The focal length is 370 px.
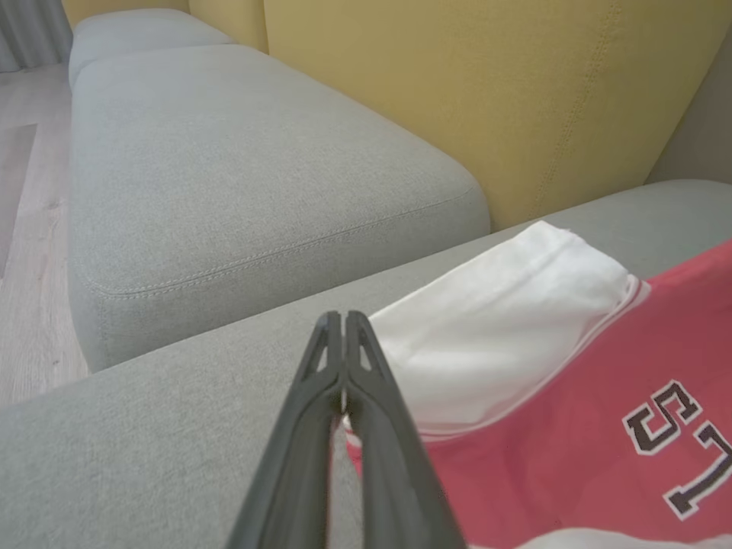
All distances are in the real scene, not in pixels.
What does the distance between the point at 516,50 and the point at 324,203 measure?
328 mm

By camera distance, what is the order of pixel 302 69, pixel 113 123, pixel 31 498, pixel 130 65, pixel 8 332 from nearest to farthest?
pixel 31 498 → pixel 113 123 → pixel 8 332 → pixel 130 65 → pixel 302 69

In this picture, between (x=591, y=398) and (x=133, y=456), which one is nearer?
(x=133, y=456)

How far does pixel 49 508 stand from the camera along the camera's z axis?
169mm

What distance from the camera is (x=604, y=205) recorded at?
1.540 ft

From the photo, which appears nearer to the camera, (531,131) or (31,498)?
(31,498)

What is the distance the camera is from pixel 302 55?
1027 millimetres

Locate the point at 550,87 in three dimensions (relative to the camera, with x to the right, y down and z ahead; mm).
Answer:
(232, -236, 487)

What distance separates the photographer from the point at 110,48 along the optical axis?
43.75 inches

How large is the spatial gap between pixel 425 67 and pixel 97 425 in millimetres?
681

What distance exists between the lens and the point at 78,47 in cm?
124.7

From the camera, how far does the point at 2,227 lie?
0.967 m

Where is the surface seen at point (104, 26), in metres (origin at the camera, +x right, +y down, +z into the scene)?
(-1.057, -1.010, 1.432)

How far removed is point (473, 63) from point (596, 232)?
0.331 metres

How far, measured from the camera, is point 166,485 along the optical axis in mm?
180

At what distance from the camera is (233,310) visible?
387mm

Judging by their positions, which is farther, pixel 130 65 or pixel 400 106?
pixel 130 65

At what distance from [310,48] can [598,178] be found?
77.6cm

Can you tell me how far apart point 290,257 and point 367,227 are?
10.4cm

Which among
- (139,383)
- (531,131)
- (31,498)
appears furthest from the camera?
(531,131)

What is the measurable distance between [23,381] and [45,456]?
2.046 feet

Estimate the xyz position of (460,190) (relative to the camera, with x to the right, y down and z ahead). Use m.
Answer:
(0.132, -0.117, 0.536)

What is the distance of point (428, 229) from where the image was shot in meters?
0.501
